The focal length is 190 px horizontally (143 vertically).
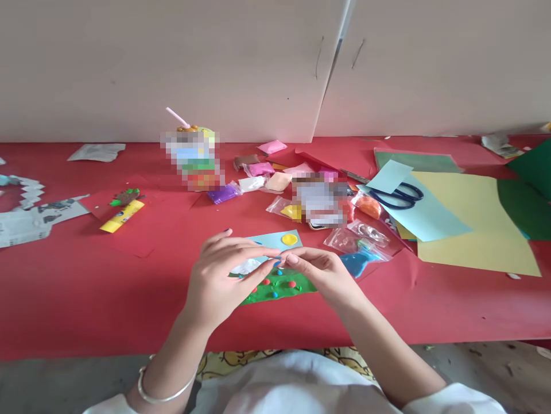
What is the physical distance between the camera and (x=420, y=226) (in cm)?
37.4

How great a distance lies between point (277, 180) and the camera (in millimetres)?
445

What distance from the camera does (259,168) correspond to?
46.3 centimetres

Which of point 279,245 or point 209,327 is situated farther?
point 279,245

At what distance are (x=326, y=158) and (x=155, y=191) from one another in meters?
0.453

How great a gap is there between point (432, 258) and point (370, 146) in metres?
0.410

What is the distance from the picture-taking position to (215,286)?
17.6 centimetres

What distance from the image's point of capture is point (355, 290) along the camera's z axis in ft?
0.714

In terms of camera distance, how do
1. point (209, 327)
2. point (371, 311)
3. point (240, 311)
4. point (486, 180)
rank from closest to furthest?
point (209, 327)
point (371, 311)
point (240, 311)
point (486, 180)

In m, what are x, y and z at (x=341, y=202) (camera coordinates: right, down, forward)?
(0.139, -0.014, 0.392)

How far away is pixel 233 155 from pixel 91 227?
0.390m

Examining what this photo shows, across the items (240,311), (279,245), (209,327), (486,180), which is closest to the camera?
(209,327)

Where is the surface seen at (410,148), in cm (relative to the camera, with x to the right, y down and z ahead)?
(38.7, -22.2, 53.3)

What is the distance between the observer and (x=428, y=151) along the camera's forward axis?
525 mm

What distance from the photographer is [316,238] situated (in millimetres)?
370

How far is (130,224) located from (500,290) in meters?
0.718

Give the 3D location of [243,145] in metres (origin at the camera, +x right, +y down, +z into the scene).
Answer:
(-0.090, -0.233, 0.533)

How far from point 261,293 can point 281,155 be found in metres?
0.437

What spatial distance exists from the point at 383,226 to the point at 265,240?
0.248 meters

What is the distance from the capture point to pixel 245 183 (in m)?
0.448

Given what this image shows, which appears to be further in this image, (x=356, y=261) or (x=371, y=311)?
(x=356, y=261)

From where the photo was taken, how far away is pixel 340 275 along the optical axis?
221mm

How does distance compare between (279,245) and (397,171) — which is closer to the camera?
(279,245)
